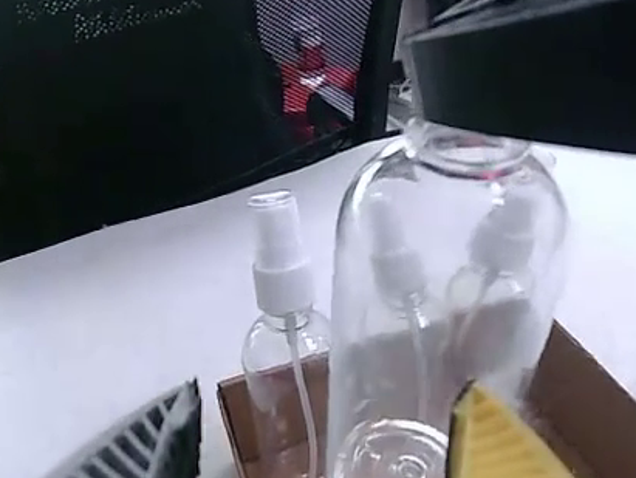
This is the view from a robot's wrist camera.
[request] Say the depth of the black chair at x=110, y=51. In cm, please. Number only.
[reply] 57.9
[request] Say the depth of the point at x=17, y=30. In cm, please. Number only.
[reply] 53.3
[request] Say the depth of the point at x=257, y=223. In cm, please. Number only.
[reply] 24.6
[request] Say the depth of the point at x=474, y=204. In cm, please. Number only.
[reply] 16.5
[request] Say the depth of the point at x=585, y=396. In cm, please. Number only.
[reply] 32.3
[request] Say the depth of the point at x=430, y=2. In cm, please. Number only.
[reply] 255.9
